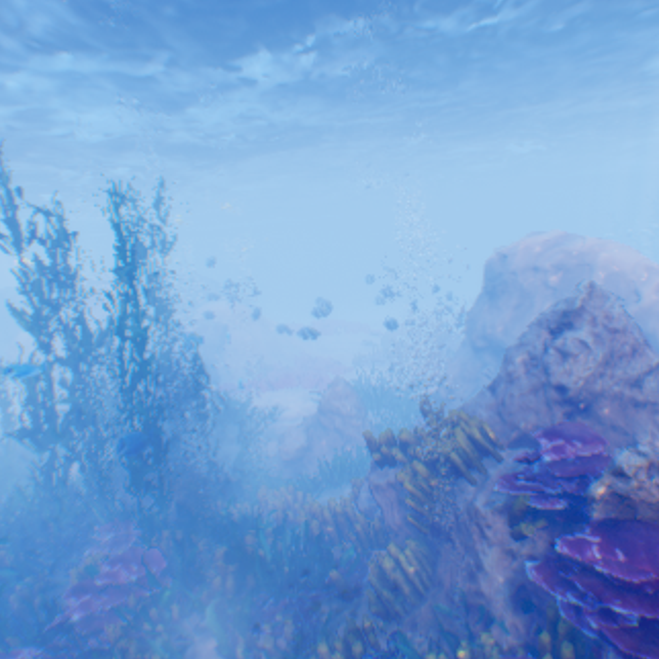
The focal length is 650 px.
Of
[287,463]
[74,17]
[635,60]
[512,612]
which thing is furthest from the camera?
[635,60]

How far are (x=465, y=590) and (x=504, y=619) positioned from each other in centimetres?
74

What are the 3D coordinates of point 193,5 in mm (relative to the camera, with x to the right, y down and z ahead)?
(-3525, -8540, 16505)

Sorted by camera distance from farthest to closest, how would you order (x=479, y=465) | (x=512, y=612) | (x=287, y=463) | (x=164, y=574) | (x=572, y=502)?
(x=287, y=463), (x=164, y=574), (x=479, y=465), (x=512, y=612), (x=572, y=502)

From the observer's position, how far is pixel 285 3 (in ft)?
55.4

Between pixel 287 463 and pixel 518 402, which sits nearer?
pixel 518 402

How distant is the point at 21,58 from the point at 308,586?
673 inches

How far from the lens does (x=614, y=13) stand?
2011cm

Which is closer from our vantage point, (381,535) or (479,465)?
(479,465)

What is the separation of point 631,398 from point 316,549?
5502 mm

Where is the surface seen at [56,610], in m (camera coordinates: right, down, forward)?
(-4.33, 4.42, 11.45)

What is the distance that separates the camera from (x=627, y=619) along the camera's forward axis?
5394 mm

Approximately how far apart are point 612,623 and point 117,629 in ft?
23.7

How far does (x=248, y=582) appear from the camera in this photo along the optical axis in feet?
35.9

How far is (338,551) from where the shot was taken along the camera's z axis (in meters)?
12.0

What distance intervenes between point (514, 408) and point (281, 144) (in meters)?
29.9

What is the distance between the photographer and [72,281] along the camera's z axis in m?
13.9

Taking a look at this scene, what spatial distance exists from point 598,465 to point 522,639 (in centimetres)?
217

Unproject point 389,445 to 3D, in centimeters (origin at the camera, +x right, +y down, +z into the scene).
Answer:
(102, 181, 1087)

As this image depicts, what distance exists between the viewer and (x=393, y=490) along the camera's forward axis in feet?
35.2

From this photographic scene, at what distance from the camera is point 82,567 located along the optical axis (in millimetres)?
12773

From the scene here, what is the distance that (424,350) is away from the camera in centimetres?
3333
